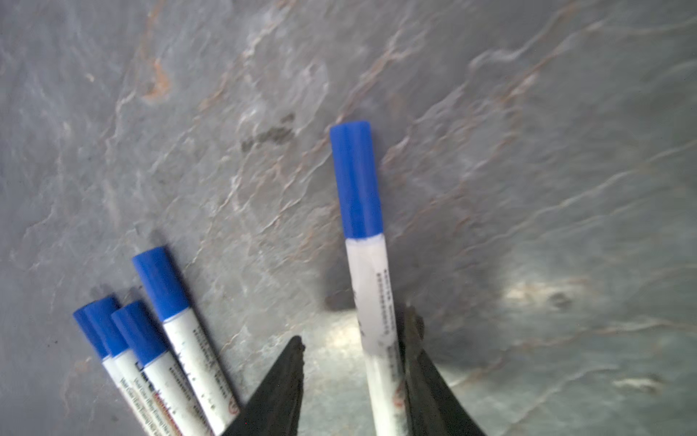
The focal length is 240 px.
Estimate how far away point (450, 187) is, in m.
0.078
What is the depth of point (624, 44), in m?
0.059
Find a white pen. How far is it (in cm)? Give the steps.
Pixel: (352, 141)
Edges: (351, 282), (389, 277)
Size in pixels = √((389 - 351)² + (282 - 277)²) = 38 px
True size ≈ 1.3 cm
Distance from the camera = focal length · true size / size in pixels = 240 · 1.3 / 38 = 8.2 cm
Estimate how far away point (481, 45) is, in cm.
6.8
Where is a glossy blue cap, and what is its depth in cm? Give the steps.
Pixel: (81, 317)
Edges: (77, 309), (103, 358)
Size in pixels = √((103 - 77)² + (358 - 309)²) = 55 px
True size ≈ 3.4 cm
Distance from the camera = focal length · true size / size in pixels = 240 · 3.4 / 55 = 14.8 cm
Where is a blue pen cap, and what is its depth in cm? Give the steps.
Pixel: (131, 320)
Edges: (124, 306), (156, 358)
Size in pixels = √((156 - 124)² + (358 - 306)²) = 61 px
True size ≈ 3.4 cm
Distance from the camera = focal length · true size / size in pixels = 240 · 3.4 / 61 = 13.4 cm
